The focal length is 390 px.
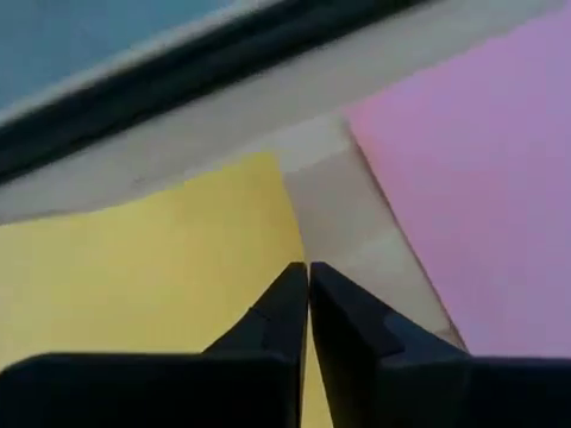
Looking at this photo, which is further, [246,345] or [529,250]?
[529,250]

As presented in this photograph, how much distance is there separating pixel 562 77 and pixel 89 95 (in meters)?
0.223

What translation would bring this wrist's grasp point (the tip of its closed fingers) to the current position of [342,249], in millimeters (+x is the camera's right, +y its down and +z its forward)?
(20, -5, 59)

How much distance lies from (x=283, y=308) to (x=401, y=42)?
0.513ft

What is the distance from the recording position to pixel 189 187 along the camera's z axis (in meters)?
0.183

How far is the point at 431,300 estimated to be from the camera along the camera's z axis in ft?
0.530

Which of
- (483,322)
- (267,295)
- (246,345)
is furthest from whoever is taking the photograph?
(483,322)

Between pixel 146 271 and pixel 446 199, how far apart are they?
138 millimetres

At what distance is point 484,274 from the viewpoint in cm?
16.1

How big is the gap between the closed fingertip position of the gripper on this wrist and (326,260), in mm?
60

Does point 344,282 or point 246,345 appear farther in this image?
point 344,282

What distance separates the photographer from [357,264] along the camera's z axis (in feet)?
0.549

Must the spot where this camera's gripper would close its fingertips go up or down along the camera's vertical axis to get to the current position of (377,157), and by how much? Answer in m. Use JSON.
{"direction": "up", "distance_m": 0.045}

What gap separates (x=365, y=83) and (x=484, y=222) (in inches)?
3.18

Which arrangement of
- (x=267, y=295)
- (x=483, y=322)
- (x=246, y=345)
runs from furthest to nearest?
(x=483, y=322), (x=267, y=295), (x=246, y=345)

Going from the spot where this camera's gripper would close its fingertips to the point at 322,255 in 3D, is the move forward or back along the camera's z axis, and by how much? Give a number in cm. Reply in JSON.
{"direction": "forward", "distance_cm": 6.0}

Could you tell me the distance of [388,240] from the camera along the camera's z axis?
0.167 metres

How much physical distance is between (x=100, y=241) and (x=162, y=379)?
16.8 centimetres

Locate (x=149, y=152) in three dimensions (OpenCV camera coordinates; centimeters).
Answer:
(-6.8, -3.1, 18.9)

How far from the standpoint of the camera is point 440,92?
0.177 meters

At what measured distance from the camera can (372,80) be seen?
18.1 centimetres

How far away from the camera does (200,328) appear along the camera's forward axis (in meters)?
0.167

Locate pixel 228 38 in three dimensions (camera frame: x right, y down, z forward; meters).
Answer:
(-0.029, -0.088, 0.193)

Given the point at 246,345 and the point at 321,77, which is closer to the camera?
the point at 246,345

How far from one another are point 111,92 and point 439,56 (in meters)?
0.161

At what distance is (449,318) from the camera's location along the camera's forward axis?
0.160 m

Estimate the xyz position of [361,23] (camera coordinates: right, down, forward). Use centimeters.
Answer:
(3.6, -9.1, 18.6)
